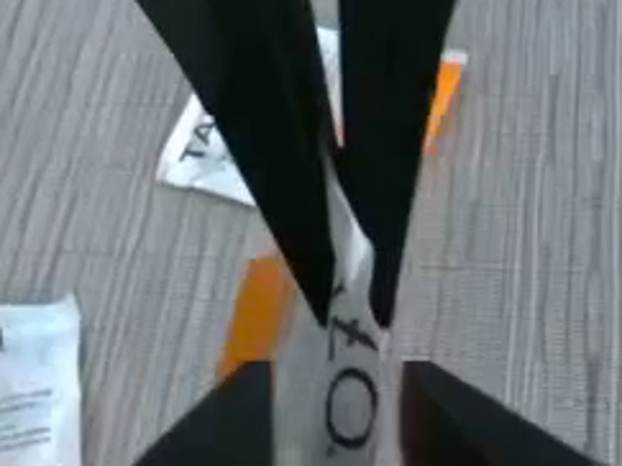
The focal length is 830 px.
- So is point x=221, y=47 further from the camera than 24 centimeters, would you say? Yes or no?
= no
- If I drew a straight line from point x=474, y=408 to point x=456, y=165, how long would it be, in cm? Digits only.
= 15.4
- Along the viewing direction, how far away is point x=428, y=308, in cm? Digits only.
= 22.0
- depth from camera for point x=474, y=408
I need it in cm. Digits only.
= 8.9
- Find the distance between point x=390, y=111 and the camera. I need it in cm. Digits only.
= 10.3
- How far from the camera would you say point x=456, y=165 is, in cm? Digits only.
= 23.6
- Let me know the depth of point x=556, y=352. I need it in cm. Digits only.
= 20.7
